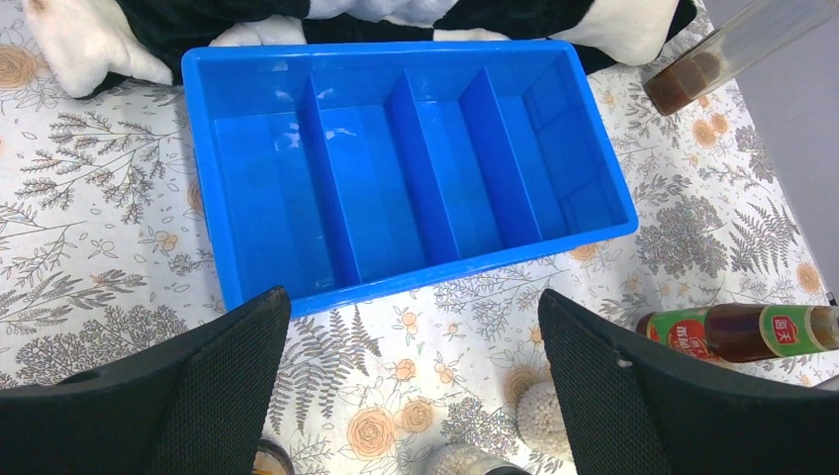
Prompt: From the tips of the fingers, how far is it to the sauce bottle at 729,332? (in centimetres)
Response: 34.9

Prompt: How much more forward travel do the fingers need to be level with the thin divider at 479,103? (in centimetres)
Response: 29.4

Prompt: how much left or right till im lined up with the blue tray at 409,168
(in centimetres)
Response: left by 1.0

Prompt: How much farther forward along the gripper's pointing direction is the blue tray at 409,168 than the fingertips? (in centimetres)
Response: 23.1

Prompt: How far does the thin divider at 479,103 sit to either side of the jaws? (in centimetres)
Response: right by 5.9

